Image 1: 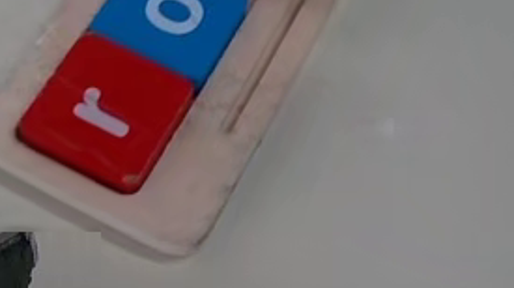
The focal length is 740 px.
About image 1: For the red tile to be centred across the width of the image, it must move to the right.
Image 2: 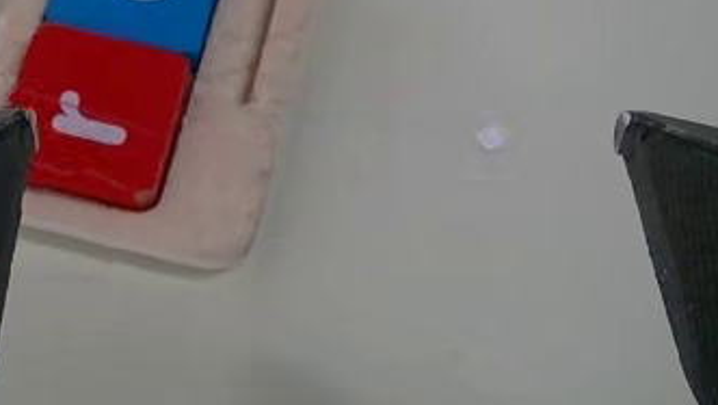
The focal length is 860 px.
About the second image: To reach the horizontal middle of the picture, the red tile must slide right.
